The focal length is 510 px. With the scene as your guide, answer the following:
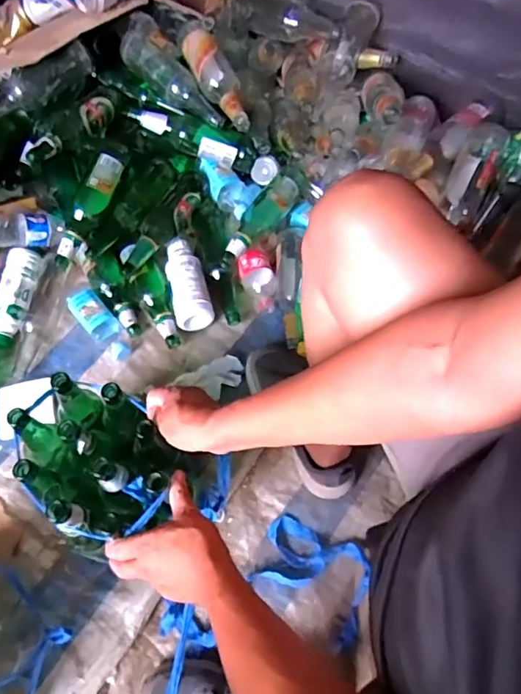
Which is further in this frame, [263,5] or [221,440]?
[263,5]

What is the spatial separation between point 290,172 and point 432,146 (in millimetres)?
259

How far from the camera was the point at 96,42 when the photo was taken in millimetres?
1060

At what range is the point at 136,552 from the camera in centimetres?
55.0

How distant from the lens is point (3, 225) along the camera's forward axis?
3.047 ft

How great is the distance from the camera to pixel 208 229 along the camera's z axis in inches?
40.64

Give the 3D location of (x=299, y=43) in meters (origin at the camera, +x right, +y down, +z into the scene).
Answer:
(0.070, -0.592, 0.995)

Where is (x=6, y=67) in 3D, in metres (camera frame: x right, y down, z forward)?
(-0.465, -0.508, 0.879)

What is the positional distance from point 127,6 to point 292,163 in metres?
0.454

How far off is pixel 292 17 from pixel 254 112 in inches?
6.83

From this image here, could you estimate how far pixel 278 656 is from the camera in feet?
1.287

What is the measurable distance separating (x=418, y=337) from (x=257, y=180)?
77.4 cm

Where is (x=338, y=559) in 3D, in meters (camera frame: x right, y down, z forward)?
(0.118, 0.333, 0.808)

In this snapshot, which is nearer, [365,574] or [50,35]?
[365,574]

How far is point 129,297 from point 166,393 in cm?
38.8

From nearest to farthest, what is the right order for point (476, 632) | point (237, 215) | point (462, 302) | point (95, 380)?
point (476, 632), point (462, 302), point (95, 380), point (237, 215)

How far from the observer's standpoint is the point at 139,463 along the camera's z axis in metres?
0.682

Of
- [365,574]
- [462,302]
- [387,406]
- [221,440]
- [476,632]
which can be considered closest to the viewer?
[476,632]

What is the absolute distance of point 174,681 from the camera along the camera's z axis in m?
0.677

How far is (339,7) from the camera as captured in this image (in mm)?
990

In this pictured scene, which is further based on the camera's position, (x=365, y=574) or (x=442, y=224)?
(x=365, y=574)

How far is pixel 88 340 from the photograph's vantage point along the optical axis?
92.3 centimetres

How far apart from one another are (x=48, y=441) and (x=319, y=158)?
0.755m
